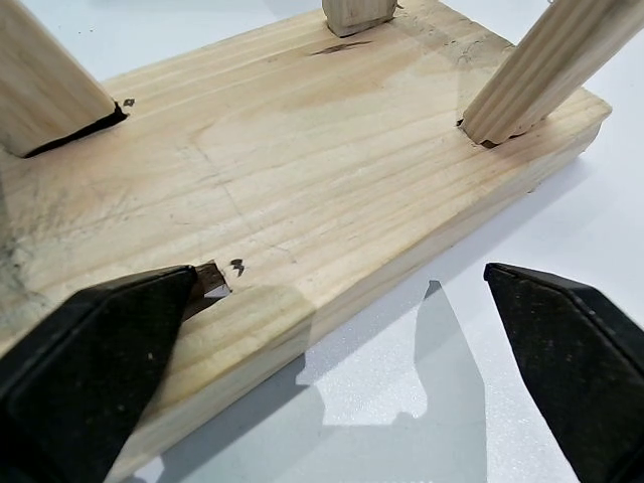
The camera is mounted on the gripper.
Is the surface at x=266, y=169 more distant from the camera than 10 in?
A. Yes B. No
B
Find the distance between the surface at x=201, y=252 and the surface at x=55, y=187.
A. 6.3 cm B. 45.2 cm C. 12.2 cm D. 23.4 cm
A
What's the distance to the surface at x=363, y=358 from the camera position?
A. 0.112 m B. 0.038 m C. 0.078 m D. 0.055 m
A
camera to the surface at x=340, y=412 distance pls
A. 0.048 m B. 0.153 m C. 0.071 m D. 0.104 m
D
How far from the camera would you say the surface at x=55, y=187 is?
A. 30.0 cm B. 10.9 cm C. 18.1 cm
B
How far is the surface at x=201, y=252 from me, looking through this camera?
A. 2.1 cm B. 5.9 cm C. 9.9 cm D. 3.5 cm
C
